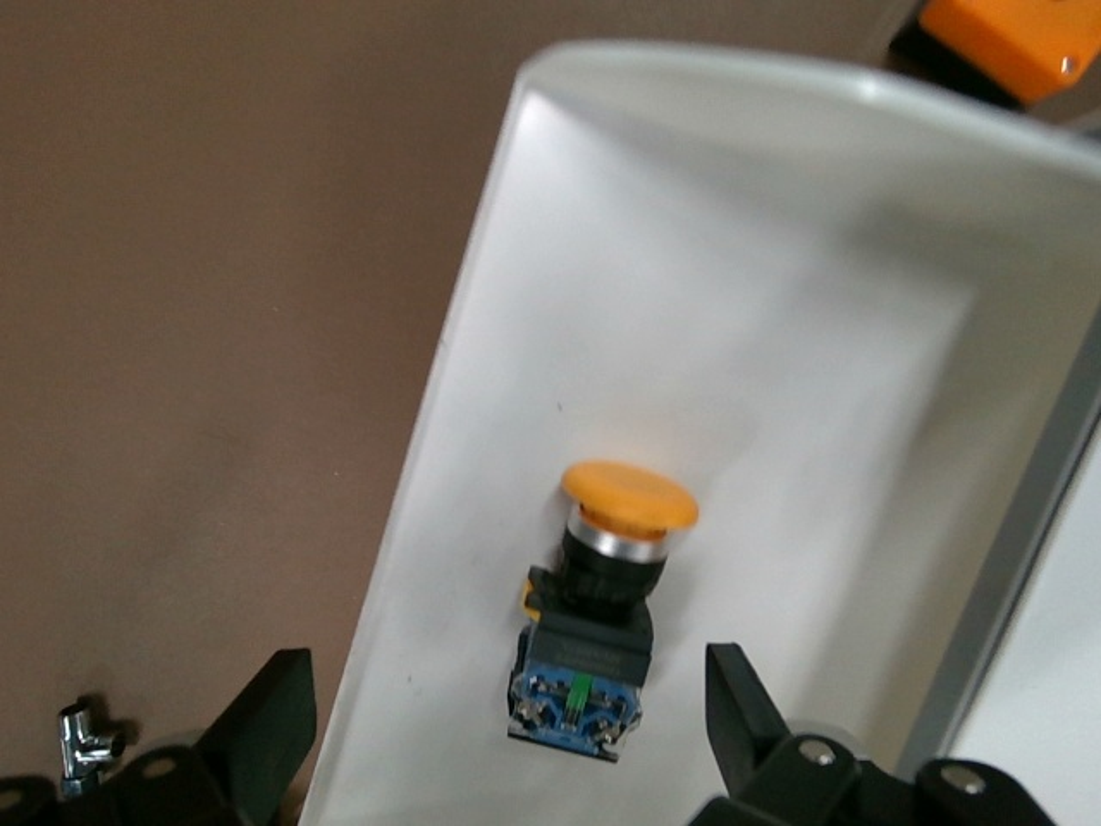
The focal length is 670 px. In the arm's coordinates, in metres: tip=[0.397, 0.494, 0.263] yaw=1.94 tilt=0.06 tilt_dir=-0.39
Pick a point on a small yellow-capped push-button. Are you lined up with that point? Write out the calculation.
Small yellow-capped push-button: pixel (637, 503)
Going straight down, the gripper lands at: (524, 584)
Error right in the picture: about 0.033 m
Error up in the picture: about 0.030 m
Picture right, in the arm's axes = (cos(yaw), sin(yaw)) = (cos(1.94), sin(1.94)) = (-0.361, 0.933)
Picture up, in the arm's axes = (-sin(yaw), cos(yaw)) = (-0.933, -0.361)
Move = error right * picture right + error up * picture up = 0.033 * (-0.361, 0.933) + 0.030 * (-0.933, -0.361) = (-0.040, 0.020) m
Target = tip + move = (0.397, 0.494) + (-0.040, 0.020) = (0.357, 0.514) m
Length of the move = sqrt((-0.040)^2 + 0.020^2) = 0.045 m
Lined up (within 0.02 m)? 0.045 >= 0.02, so no
